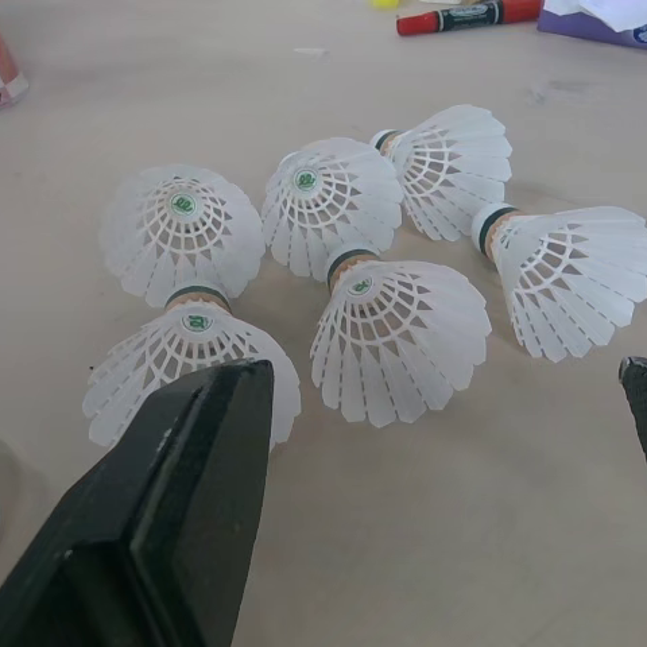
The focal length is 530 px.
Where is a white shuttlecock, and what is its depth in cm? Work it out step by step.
Pixel: (450, 161)
Opposite edges: (433, 118), (470, 225)
Size in pixels = sqrt((470 - 433)^2 + (225 - 118)^2) = 113 px
Real size ≈ 5.5 cm
Depth = focal length * real size / size in pixels = 530 * 5.5 / 113 = 25.8 cm
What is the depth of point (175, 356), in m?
0.167
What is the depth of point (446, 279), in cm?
18.8
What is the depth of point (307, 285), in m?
0.240
